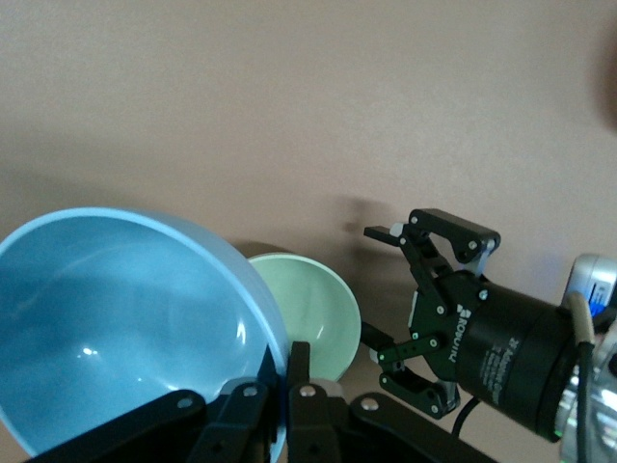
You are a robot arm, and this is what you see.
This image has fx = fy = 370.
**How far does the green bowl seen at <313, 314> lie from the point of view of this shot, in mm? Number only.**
337

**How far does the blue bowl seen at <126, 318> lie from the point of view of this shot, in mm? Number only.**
182

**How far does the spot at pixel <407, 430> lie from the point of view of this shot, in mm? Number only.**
98

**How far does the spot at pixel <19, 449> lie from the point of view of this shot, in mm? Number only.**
343

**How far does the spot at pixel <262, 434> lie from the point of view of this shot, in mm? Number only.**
108

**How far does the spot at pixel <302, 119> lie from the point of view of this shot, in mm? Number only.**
311

